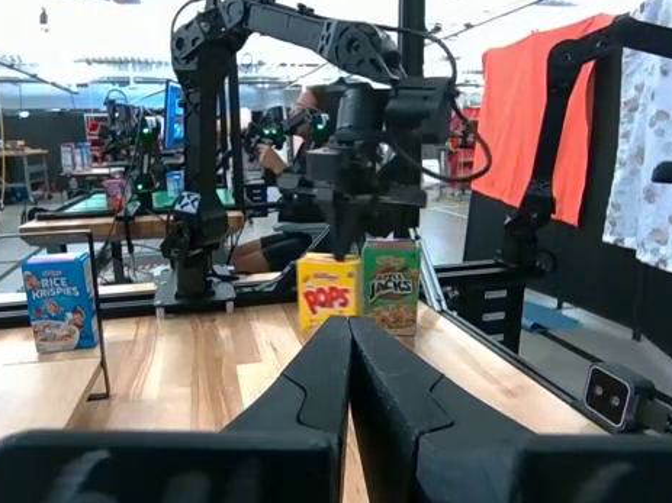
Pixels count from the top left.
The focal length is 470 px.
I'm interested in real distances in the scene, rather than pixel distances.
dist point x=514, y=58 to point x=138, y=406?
3.309 metres.
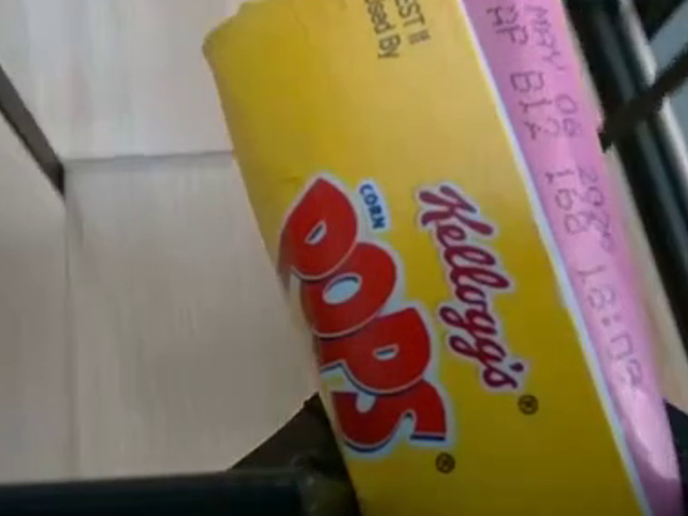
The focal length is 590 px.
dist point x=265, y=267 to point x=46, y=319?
0.089 metres.
